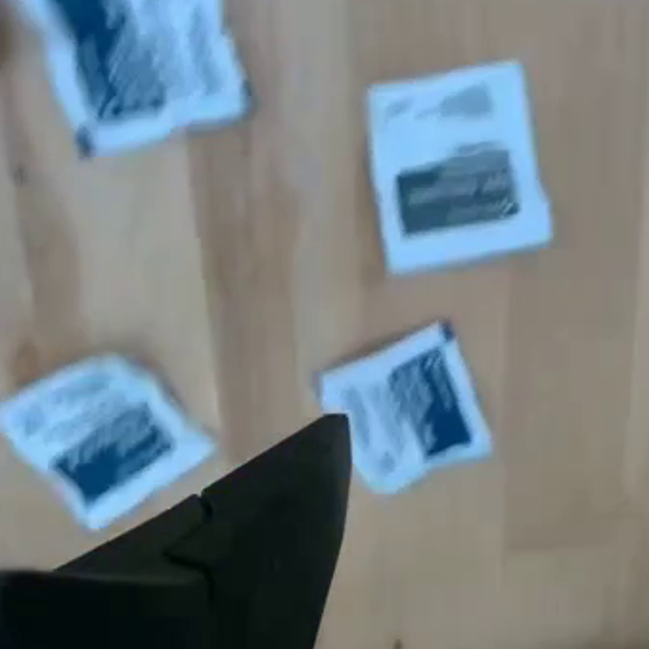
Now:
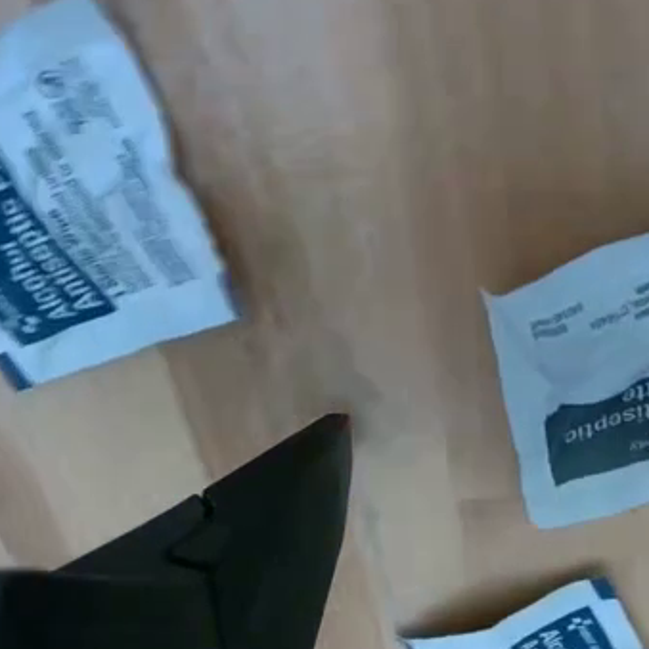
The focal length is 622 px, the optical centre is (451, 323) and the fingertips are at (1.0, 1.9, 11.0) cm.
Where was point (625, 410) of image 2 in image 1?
[445, 183]
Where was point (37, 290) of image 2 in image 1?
[119, 86]
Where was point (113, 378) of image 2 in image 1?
[151, 157]
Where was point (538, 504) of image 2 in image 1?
[393, 251]
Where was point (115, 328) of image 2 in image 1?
[164, 115]
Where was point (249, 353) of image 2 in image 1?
[243, 145]
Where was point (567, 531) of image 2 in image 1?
[416, 279]
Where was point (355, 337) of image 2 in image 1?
[306, 137]
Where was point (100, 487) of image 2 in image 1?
[121, 242]
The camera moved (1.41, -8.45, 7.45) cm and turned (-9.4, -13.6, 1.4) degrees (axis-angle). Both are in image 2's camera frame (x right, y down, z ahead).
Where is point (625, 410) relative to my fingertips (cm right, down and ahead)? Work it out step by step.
Same point in image 1: (445, 183)
Lens distortion: small
Corrected for the turn = (445, 183) rotated by (9.4, 13.6, -1.4) degrees = (594, 63)
Parallax in y = 63 − 410 = -347 px
Pixels from centre = 63 − 323 = -260 px
Depth = (focal length × move down − pixels from centre × move ahead) / parallax = (622 × (-8.45) − (-260) × 7.45) / (-347) = (-5255.9 − (-1937)) / (-347) = -3318.9 / (-347) = 9.6 cm
Right of the camera = (x − centre x) × depth / focal length = (625 − 451) × 9.6 / 622 = 2.7 cm
Down from the camera = (y − centre y) × depth / focal length = (410 − 323) × 9.6 / 622 = 1.3 cm
From the fingertips = (right, down, depth) − fingertips = (2.7, 1.3, 9.6) − (1.0, 1.9, 11.0) = (1.7, -0.6, -1.4) cm
Would the fingertips close on that exact spot? yes
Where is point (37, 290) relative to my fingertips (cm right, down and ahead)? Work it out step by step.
Same point in image 1: (119, 86)
Lens distortion: small
Corrected for the turn = (119, 86) rotated by (9.4, 13.6, -1.4) degrees = (267, -4)
Parallax in y = -4 − 290 = -294 px
Pixels from centre = -4 − 323 = -327 px
Depth = (focal length × move down − pixels from centre × move ahead) / parallax = (622 × (-8.45) − (-327) × 7.45) / (-294) = (-5255.9 − (-2436.15)) / (-294) = -2819.75 / (-294) = 9.6 cm
Right of the camera = (x − centre x) × depth / focal length = (37 − 451) × 9.6 / 622 = -6.4 cm
Down from the camera = (y − centre y) × depth / focal length = (290 − 323) × 9.6 / 622 = -0.5 cm
From the fingertips = (right, down, depth) − fingertips = (-6.4, -0.5, 9.6) − (1.0, 1.9, 11.0) = (-7.4, -2.4, -1.4) cm
Would the fingertips close on that exact spot? no
